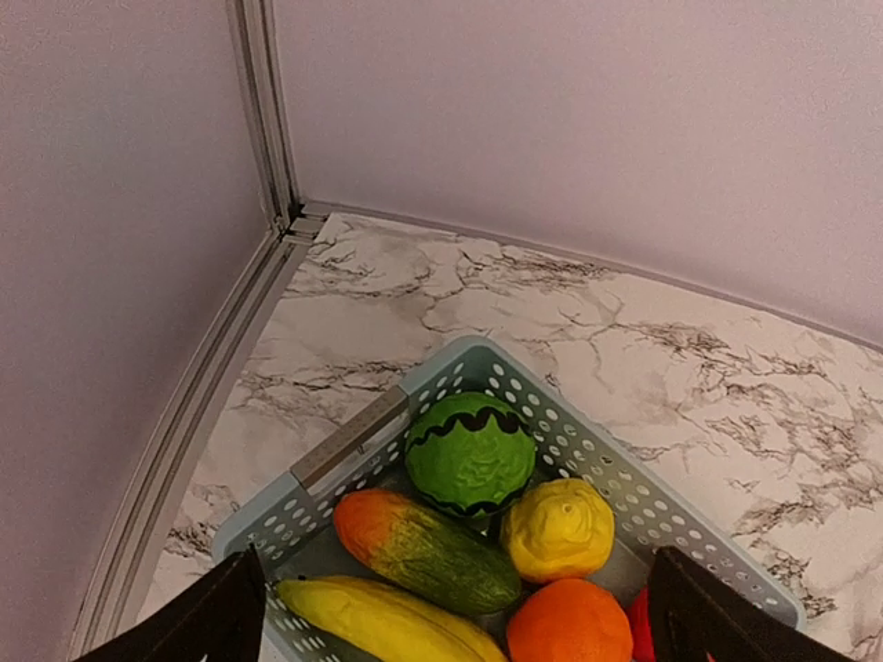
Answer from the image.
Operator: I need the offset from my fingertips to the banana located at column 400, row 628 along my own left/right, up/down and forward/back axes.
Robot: 2.6 cm to the left, 13.3 cm down and 6.4 cm forward, gripper frame.
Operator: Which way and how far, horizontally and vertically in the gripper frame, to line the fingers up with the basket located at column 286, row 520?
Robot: To center the basket located at column 286, row 520 on the tool axis, the gripper moves 9.7 cm to the left and 11.1 cm down.
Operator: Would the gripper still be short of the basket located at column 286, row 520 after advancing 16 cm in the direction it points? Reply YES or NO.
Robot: NO
